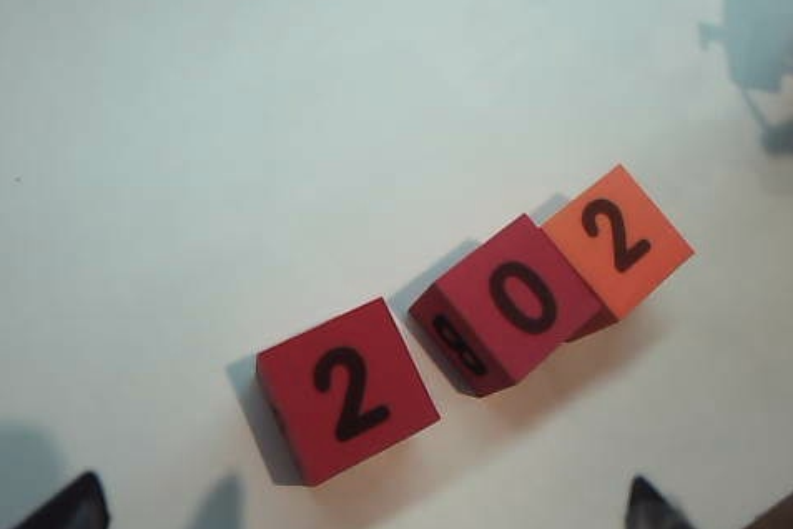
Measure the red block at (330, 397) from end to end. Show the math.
True span ≈ 5.1 cm
Edges: (280, 422), (410, 360)
Span in pixels = √((410 - 280)² + (422 - 360)²) = 144 px
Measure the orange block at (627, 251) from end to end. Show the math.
True span ≈ 4.8 cm
Edges: (581, 195), (656, 286)
Span in pixels = √((656 - 581)² + (286 - 195)²) = 118 px
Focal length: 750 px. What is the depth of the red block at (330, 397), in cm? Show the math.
Depth = focal length × true span / span in pixels = 750 × 5.1 / 144 = 26.6 cm
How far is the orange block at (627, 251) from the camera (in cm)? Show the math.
Depth = focal length × true span / span in pixels = 750 × 4.8 / 118 = 30.5 cm
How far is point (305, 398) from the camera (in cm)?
26.8
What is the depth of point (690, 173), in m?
0.40
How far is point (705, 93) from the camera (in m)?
0.42
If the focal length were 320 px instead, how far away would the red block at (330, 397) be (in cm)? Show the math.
Depth = focal length × true span / span in pixels = 320 × 5.1 / 144 = 11.3 cm
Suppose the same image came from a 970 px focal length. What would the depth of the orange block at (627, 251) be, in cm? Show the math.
Depth = focal length × true span / span in pixels = 970 × 4.8 / 118 = 39.5 cm
